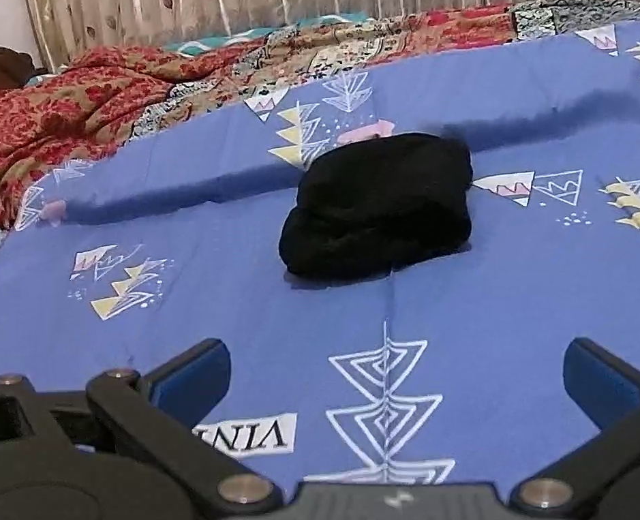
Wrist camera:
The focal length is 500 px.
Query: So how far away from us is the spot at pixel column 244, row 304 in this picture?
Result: About 48.5cm from the camera.
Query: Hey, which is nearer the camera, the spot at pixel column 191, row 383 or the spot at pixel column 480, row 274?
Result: That's the spot at pixel column 191, row 383.
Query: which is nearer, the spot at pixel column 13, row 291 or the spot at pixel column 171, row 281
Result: the spot at pixel column 171, row 281
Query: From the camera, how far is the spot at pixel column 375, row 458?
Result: Depth: 29.0cm.
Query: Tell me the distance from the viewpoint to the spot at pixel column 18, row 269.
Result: 70.2cm or so.
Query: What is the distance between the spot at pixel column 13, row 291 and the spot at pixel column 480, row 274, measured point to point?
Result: 62.1cm or so.
